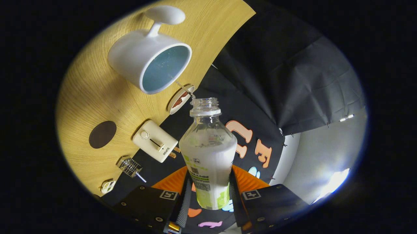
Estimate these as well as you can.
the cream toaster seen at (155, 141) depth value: 34.2 centimetres.
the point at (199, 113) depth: 9.4 centimetres.
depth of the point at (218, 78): 94.6 centimetres.
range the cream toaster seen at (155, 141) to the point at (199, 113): 32.6 centimetres.
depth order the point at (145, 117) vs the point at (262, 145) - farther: The point at (262, 145).
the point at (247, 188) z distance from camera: 7.8 centimetres.
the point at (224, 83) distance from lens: 95.8 centimetres.
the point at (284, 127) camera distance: 123.2 centimetres.
